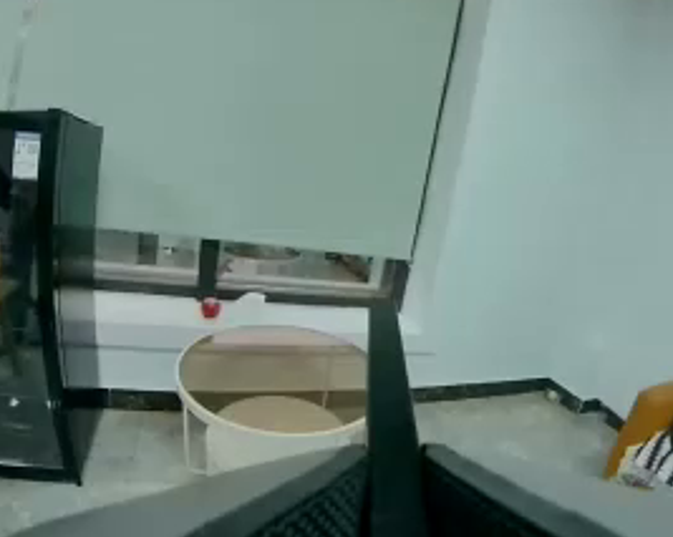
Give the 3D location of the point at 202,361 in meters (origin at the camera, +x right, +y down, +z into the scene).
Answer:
(-0.414, 0.285, 1.147)

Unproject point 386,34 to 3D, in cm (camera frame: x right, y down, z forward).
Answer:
(18.5, -96.9, 140.5)

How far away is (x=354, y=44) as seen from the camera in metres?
1.389

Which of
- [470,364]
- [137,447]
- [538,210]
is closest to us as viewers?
[137,447]

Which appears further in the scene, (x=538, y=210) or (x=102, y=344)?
(x=538, y=210)

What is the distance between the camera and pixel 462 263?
1.560 metres

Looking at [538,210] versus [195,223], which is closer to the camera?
[195,223]

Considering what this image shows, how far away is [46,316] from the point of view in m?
0.858

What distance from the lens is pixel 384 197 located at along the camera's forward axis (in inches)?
62.96

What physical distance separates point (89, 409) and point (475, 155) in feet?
5.594

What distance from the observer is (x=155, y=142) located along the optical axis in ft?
4.338

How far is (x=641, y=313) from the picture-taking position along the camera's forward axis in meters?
1.523

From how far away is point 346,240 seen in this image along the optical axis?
1607 millimetres

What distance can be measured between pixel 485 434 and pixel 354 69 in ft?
5.483

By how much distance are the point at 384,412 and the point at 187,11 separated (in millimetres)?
1574

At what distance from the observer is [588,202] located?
1.653 m

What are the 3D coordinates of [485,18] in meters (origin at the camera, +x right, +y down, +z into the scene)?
(0.579, -1.030, 1.302)

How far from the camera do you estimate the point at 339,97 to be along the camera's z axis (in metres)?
1.438

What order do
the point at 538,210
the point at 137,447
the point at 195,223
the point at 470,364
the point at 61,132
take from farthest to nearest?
the point at 470,364, the point at 538,210, the point at 195,223, the point at 137,447, the point at 61,132

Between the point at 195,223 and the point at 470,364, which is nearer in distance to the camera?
the point at 195,223

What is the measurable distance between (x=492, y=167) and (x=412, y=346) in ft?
2.791

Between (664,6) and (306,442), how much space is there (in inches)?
101.01

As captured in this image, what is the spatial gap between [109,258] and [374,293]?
4.091ft
